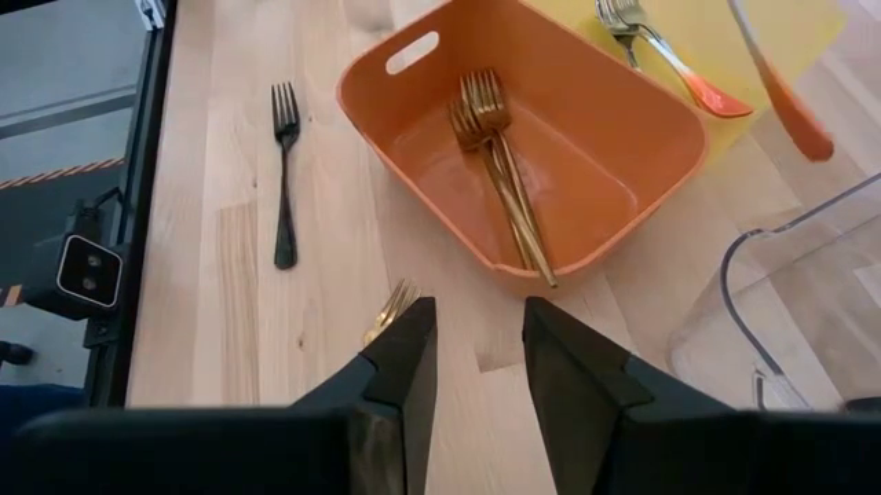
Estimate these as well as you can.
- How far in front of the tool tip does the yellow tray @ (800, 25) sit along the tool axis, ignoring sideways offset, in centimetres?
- Roughly 23.7 cm.
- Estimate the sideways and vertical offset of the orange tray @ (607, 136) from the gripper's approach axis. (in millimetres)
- 106 mm to the right / 21 mm up.
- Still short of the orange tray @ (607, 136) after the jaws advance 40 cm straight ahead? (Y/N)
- N.
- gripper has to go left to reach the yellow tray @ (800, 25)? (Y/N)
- N.
